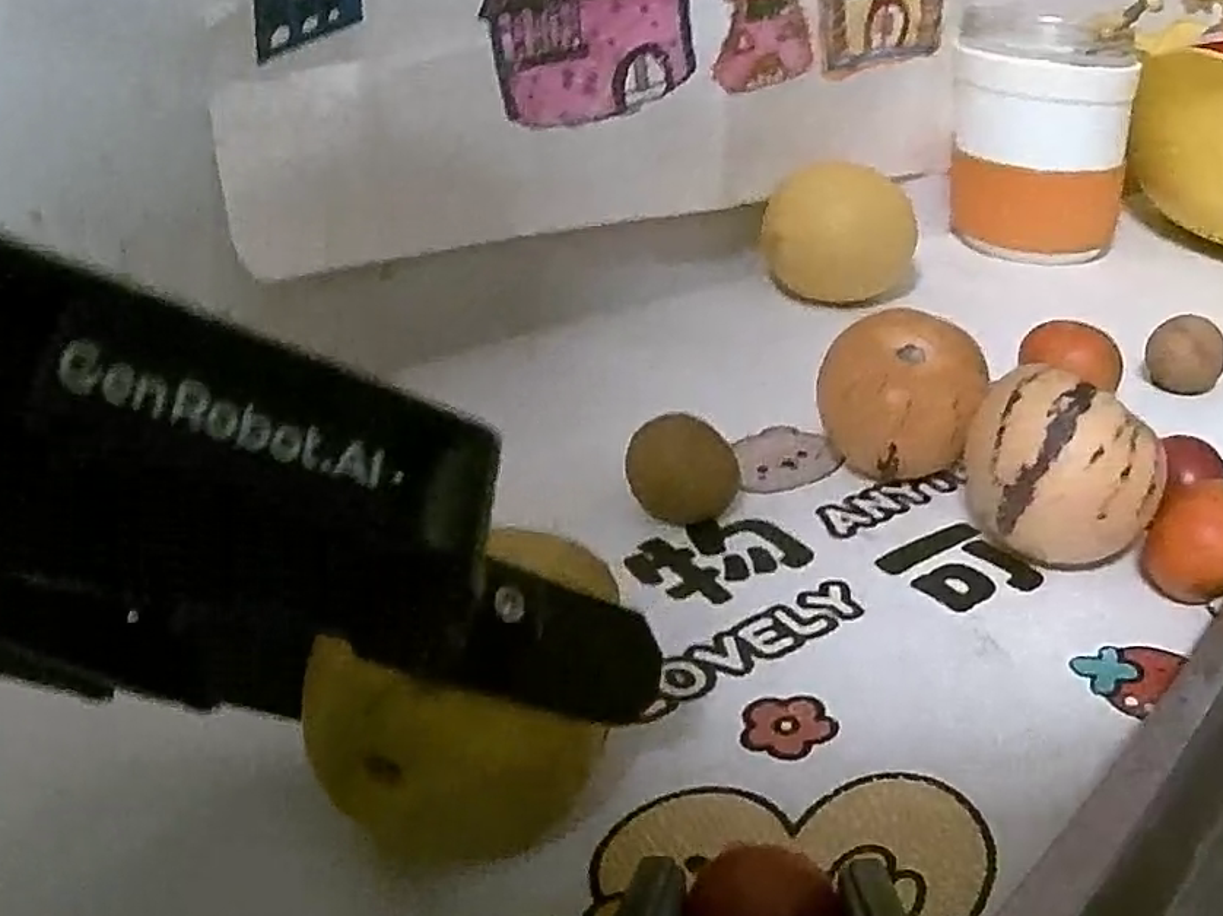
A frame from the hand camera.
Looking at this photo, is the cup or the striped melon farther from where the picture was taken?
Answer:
the cup
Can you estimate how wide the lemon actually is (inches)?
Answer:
2.3 in
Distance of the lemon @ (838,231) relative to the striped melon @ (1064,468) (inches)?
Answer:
7.4 in
